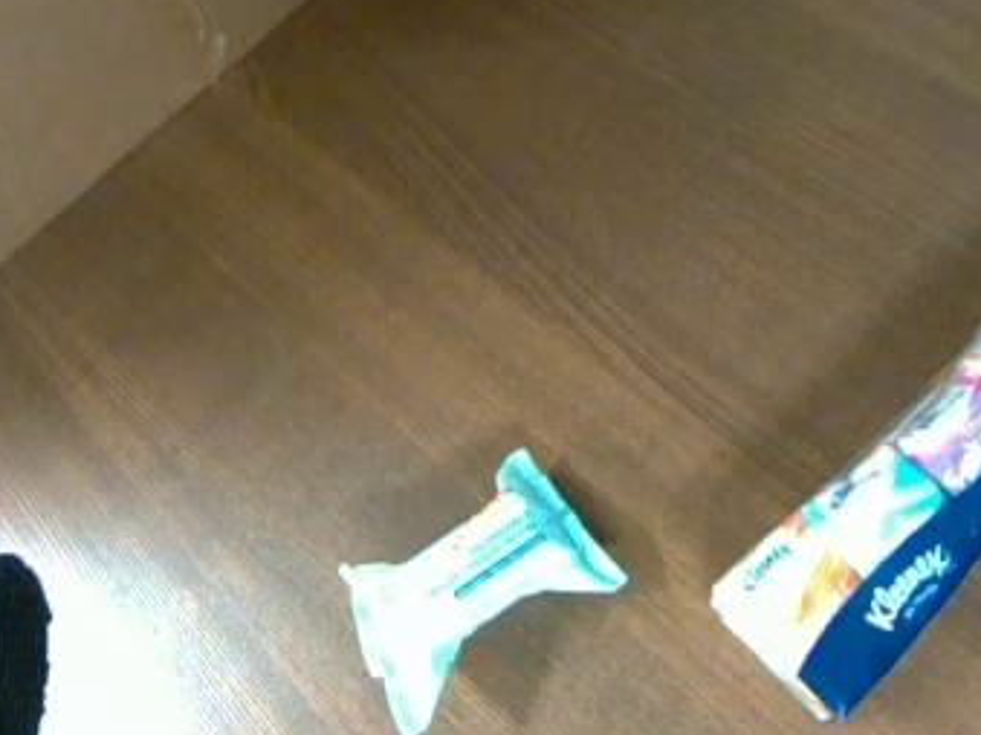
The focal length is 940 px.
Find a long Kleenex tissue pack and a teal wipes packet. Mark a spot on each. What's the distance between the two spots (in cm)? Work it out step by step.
Long Kleenex tissue pack: pixel (831, 594), depth ≈ 40.2 cm
Teal wipes packet: pixel (522, 551), depth ≈ 43.7 cm
Offset across the image ≈ 13.5 cm
Depth offset = 43.7 − 40.2 = 3.5 cm
Distance = √(offset across the image² + depth offset²) = √(13.5² + 3.5²) = 13.9 cm
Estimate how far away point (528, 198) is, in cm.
58.0
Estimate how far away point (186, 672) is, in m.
0.47
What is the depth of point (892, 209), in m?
0.55
